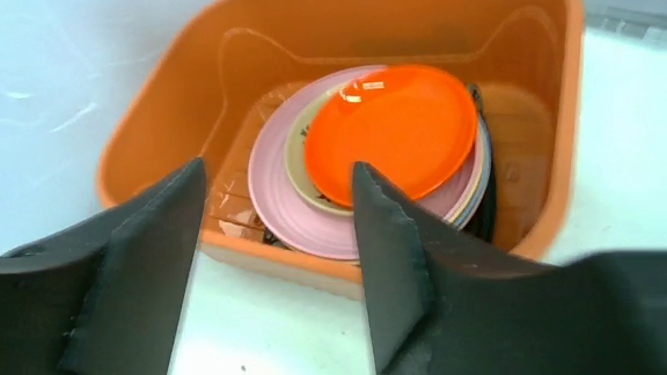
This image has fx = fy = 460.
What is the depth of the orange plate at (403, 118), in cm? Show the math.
True span ≈ 15.6 cm
Opposite edges: (306, 142), (475, 125)
Span in the image = √((475 − 306)² + (142 − 125)²) = 170 px
Depth = focal length × true span ÷ span in the image = 460 × 15.6 ÷ 170 = 42.2 cm
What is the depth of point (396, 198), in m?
0.109
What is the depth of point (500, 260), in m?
0.071
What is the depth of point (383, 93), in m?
0.453
